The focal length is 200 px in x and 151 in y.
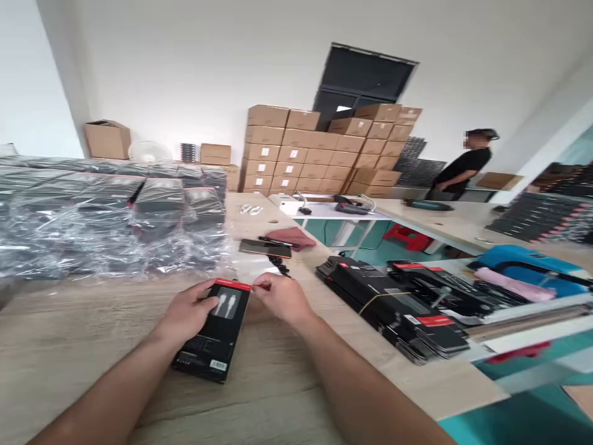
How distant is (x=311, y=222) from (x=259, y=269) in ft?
3.849

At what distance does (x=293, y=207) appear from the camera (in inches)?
43.23

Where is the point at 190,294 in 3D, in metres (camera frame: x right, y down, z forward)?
(-0.173, 0.161, 0.297)

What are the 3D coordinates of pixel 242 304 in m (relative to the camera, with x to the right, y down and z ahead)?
(-0.099, 0.202, 0.357)

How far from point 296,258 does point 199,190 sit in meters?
0.387

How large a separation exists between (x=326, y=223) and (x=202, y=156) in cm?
168.9

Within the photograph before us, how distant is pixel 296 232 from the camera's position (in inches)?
31.23

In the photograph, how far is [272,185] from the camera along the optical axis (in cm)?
248.0

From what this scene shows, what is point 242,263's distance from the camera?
53.2cm

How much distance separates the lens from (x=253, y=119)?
202.9 cm

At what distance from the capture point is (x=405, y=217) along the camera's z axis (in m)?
1.445

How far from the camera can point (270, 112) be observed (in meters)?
1.959

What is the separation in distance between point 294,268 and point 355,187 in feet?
8.098

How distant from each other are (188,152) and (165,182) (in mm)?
2116

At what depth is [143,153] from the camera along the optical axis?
45.41 inches

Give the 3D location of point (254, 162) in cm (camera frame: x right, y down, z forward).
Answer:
(-47.6, -91.4, 222.2)

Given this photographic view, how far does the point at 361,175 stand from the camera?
9.308ft

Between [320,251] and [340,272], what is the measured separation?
217mm
